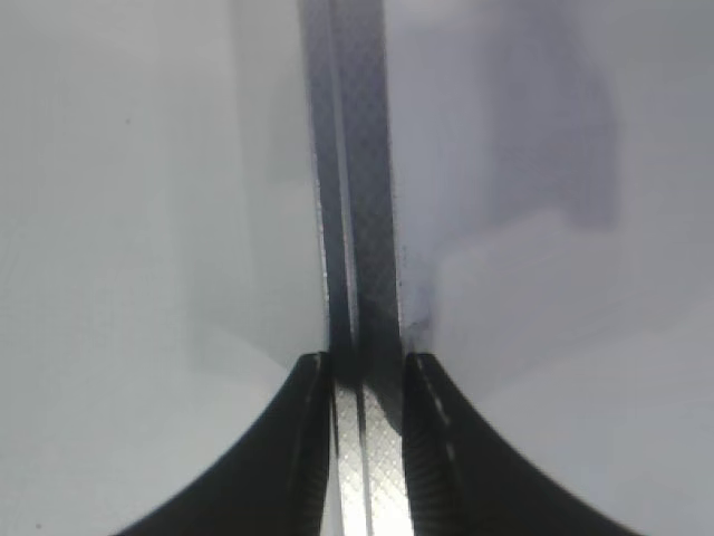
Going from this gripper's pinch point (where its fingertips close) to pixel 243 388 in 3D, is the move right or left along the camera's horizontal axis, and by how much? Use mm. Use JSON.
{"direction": "left", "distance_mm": 28}

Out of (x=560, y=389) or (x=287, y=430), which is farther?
(x=560, y=389)

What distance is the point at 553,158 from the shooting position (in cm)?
11.8

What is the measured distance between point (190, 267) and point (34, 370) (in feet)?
0.137

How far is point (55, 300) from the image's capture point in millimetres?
120

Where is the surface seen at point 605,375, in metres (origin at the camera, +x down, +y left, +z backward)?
(0.029, -0.056, -0.126)

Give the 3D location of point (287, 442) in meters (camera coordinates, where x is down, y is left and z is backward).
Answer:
(0.029, 0.010, -0.082)

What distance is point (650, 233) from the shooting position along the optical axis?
0.121 metres

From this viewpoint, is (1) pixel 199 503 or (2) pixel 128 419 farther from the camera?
(2) pixel 128 419

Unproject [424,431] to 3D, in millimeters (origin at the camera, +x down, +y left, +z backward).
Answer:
(30, -11, -91)

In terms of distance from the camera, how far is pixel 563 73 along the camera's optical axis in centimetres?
11.5

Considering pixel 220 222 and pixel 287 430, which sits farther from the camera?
pixel 220 222

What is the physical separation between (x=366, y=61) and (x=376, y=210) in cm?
3.1

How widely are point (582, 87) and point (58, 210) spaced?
0.113m

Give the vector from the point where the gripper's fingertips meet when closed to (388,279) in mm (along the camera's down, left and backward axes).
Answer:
(-25, -5, 0)

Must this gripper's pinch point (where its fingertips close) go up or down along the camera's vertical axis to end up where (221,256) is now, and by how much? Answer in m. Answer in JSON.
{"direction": "up", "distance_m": 0.030}

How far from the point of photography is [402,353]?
0.123 meters

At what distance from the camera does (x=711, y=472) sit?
0.131 metres

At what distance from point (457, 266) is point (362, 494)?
57mm

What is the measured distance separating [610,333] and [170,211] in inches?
3.98

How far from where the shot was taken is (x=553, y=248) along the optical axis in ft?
0.396

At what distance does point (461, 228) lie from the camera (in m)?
0.121

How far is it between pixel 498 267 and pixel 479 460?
2.08 inches

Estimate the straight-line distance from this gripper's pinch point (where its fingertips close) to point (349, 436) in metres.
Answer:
0.013

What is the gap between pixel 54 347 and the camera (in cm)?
12.2
